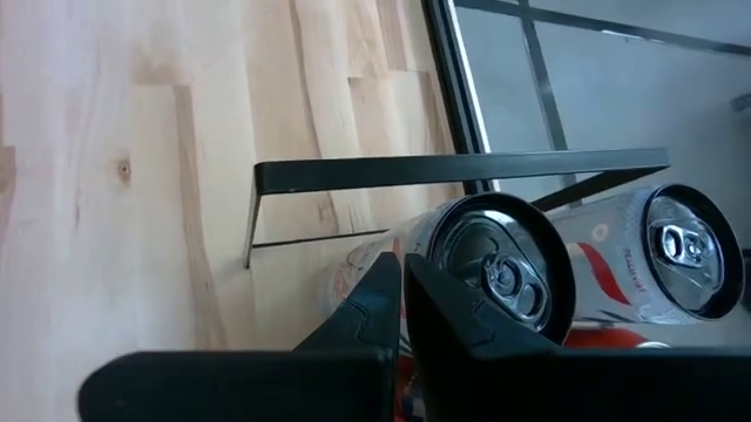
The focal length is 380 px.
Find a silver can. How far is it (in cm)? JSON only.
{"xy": [650, 240], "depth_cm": 14.6}
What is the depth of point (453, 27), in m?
0.387
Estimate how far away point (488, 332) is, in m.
0.063
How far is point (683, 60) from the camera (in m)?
2.036
